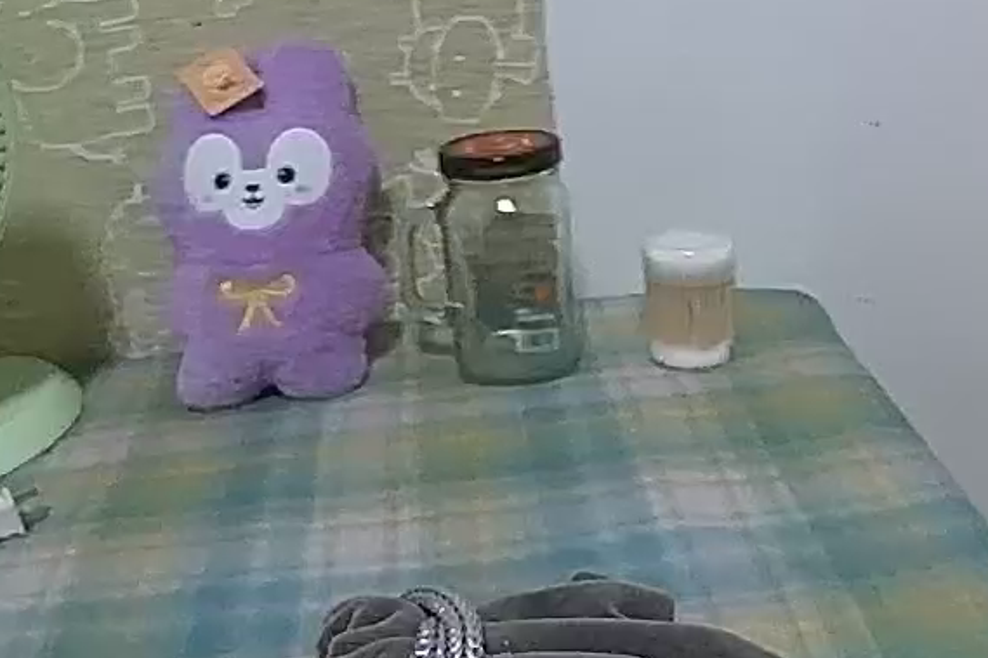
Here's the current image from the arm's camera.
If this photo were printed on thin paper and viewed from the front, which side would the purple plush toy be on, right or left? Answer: left
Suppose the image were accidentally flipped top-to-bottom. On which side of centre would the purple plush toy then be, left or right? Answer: left
